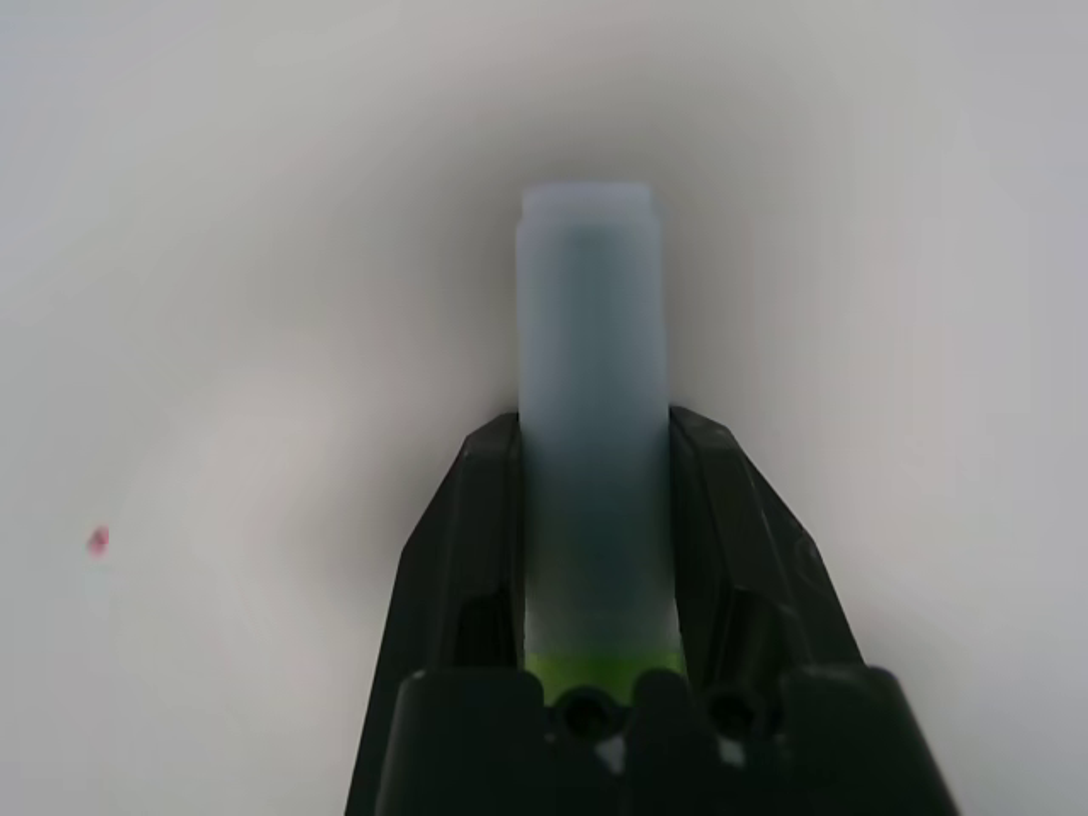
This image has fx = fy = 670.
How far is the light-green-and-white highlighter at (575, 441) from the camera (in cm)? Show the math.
True size ≈ 2.3 cm
Opposite edges: (523, 443), (669, 440)
Apparent size = sqrt((669 - 523)^2 + (443 - 440)^2) = 146 px
Depth = focal length * true size / apparent size = 670 * 2.3 / 146 = 10.6 cm
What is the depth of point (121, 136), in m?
0.13
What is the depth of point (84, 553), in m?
0.13
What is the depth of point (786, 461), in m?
0.11
